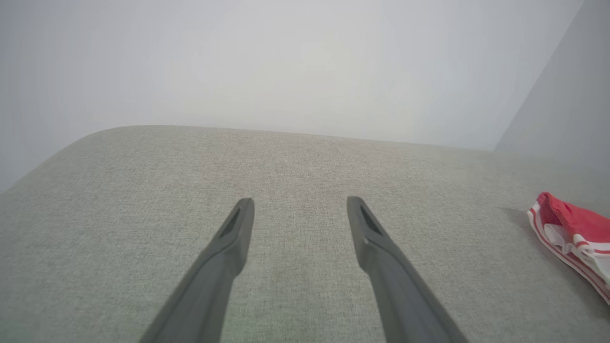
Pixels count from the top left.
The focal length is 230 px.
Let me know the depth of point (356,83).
Looks like 56.1 centimeters.
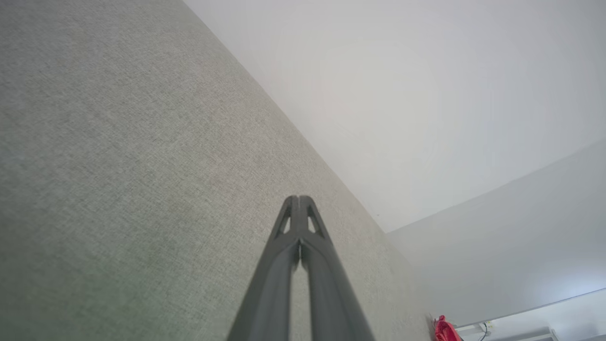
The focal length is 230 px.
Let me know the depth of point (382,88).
Looks like 59.3 centimeters.
